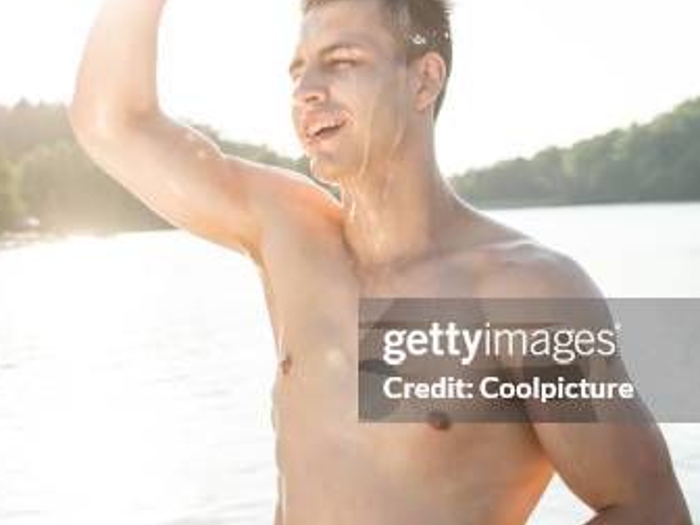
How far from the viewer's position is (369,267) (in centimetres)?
308

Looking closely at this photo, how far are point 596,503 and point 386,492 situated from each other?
599mm

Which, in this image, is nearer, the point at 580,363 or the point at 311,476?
the point at 580,363

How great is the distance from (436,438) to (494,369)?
0.22 meters

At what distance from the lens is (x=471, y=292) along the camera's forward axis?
2779mm

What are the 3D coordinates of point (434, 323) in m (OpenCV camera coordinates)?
(0.19, 0.14, 2.85)

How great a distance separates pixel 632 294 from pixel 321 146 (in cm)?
4517

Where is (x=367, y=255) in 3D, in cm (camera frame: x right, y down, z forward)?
(4, -2, 310)

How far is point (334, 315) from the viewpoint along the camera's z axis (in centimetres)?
311

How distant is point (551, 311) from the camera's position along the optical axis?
8.35 feet

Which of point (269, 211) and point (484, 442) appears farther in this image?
point (269, 211)

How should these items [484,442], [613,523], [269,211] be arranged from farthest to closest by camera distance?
[269,211] → [484,442] → [613,523]

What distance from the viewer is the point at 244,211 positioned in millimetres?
3259

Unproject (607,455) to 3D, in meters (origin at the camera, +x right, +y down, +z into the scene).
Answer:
(0.47, 0.35, 2.35)

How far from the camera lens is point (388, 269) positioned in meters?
3.02

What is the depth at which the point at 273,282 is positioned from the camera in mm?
3229

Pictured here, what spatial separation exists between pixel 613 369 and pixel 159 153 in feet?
4.02

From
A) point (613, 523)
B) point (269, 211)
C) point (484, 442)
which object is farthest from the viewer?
point (269, 211)

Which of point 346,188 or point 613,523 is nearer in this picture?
point 613,523

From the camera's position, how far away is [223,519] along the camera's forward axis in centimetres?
1473

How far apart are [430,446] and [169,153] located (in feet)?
3.11

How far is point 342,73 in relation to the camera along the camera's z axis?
2859 mm

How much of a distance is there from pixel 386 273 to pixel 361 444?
412mm
